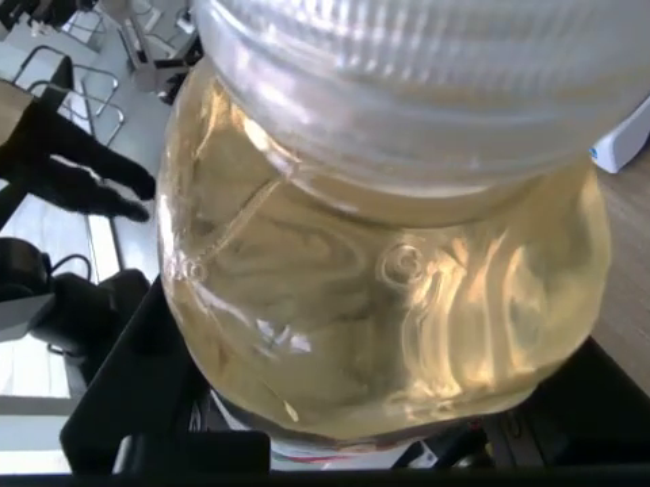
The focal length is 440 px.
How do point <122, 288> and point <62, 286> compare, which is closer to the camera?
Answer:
Point <62, 286>
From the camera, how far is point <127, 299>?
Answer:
59.9 centimetres
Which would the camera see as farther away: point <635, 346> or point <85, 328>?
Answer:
Point <85, 328>
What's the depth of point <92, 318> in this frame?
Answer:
54.5 centimetres
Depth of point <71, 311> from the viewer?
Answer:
52.4 centimetres
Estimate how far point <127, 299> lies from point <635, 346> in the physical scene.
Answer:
56.6 centimetres
